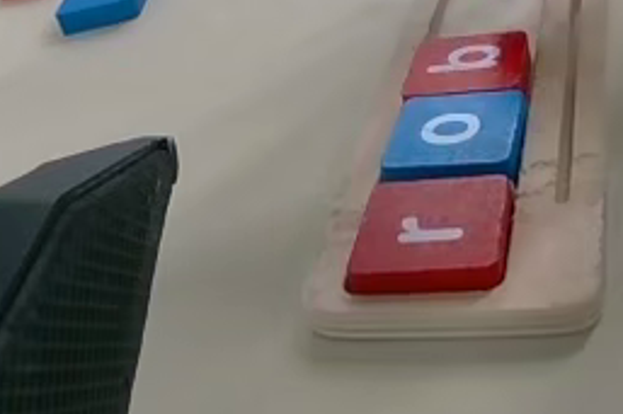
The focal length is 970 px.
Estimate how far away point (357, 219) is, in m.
0.213
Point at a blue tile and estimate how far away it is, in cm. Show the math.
Location: (447, 134)
Edges: (391, 136), (522, 136)
Size in pixels = 522 − 391 = 131 px
True size ≈ 3.1 cm
Distance = focal length × true size / size in pixels = 970 × 3.1 / 131 = 23.0 cm
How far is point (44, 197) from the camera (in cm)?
7.6
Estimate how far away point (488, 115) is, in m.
0.227
